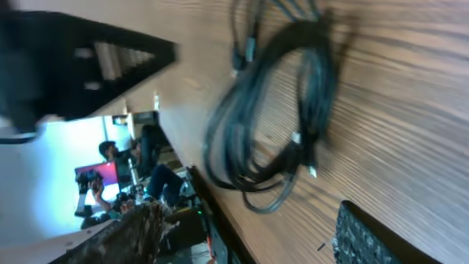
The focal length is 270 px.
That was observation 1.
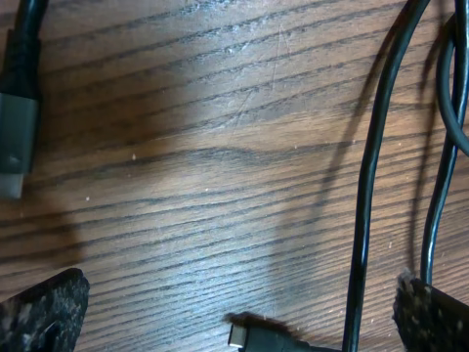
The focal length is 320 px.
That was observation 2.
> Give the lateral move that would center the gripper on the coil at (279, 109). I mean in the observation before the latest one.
Should be 2.6 centimeters right.
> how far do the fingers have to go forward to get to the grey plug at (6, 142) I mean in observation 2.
0.6 centimeters ahead.
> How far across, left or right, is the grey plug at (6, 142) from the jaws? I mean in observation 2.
Probably 6.1 centimeters left.
